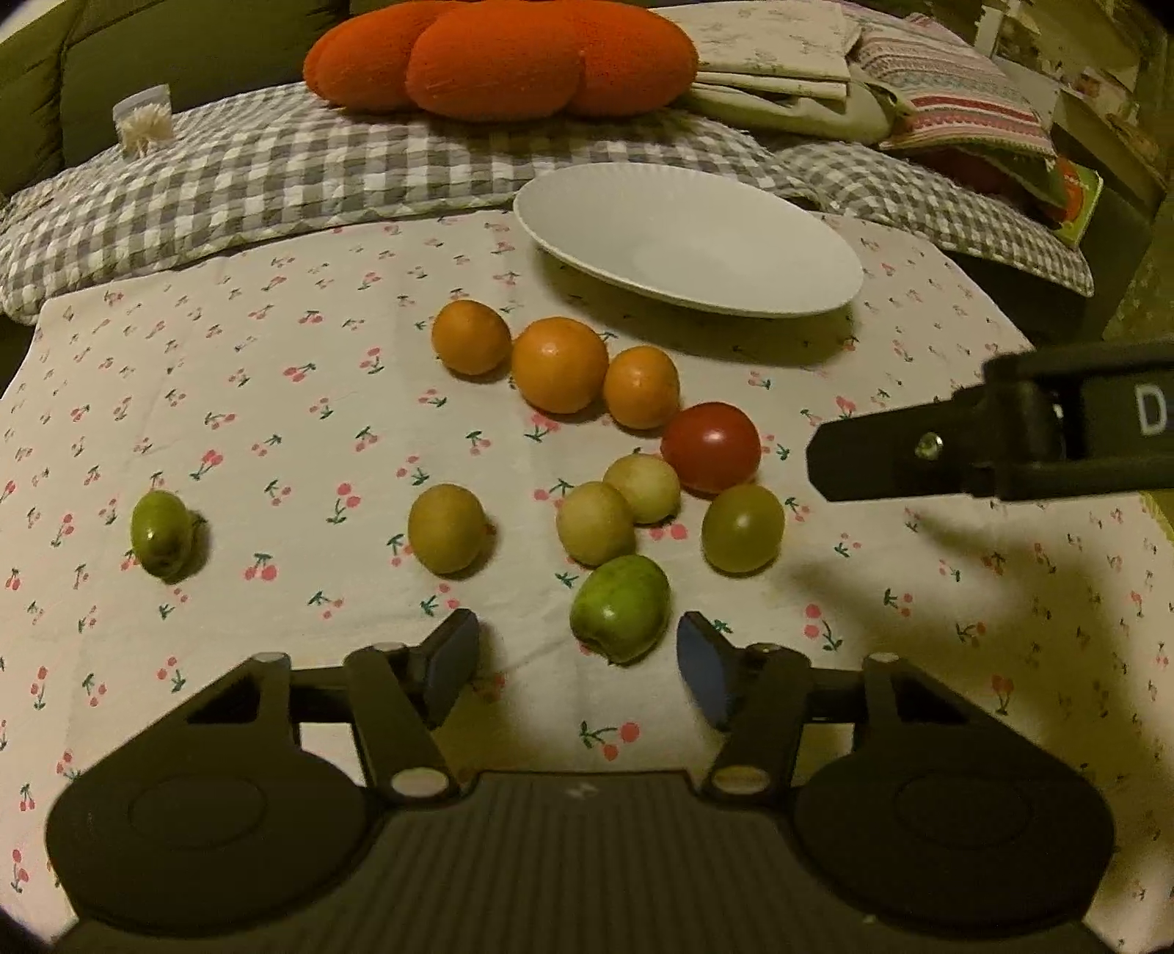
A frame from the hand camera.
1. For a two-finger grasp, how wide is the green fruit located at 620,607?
Approx. 2.9 cm
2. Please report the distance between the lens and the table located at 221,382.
Approx. 23.3 cm
